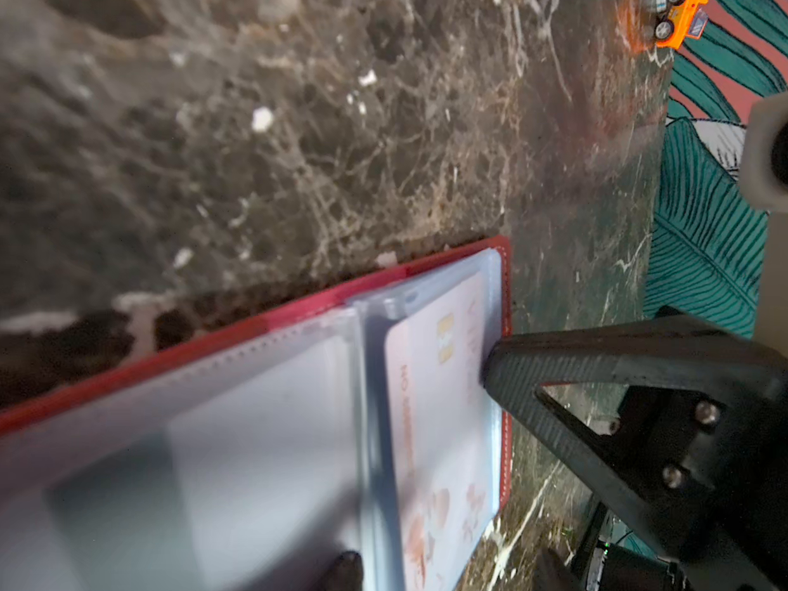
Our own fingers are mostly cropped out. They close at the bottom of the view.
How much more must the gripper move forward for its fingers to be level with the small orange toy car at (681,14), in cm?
Looks like 34.7 centimeters.

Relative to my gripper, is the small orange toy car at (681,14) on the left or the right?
Right, that's it.

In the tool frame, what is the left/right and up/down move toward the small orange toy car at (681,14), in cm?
It's 18.9 centimeters right and 14.5 centimeters up in the gripper's frame.

